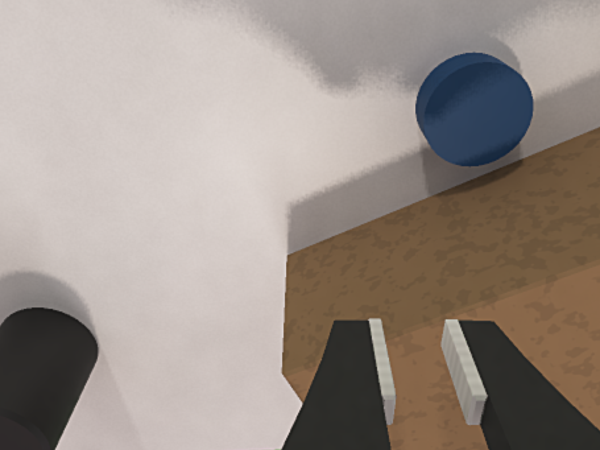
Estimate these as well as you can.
1. Forward gap along the approach axis between gripper tips and the spot at x=294, y=368? Answer in cm. Roughly is fine. Tell me briefly.
About 2 cm.
2. From the tips of the fingers, how far is it to the box at pixel x=504, y=265? Answer in cm. Roughly is fine. Answer in a sentence.
Distance is 4 cm.
3. End effector frame, image vertical: up or down toward the cap at pixel x=474, y=108? Tell me briefly.
Up, toward the cap at pixel x=474, y=108.
4. In gripper coordinates, how is the cylinder at pixel x=28, y=383 offset from the fingertips? Answer in cm. Roughly is fine. Tell me briefly.
About 10 cm left, 6 cm down and 4 cm forward.
5. Shift needed to aim at the spot at x=294, y=368, excluding any forward motion? Answer in cm. Roughly is fine. Answer in a sentence.
Translate 2 cm left and 3 cm down.
6. Tell me the along-axis distance from the gripper's tips to the cap at pixel x=474, y=108. Answer in cm. Roughly is fine. Tell me briefly.
Approx. 6 cm.
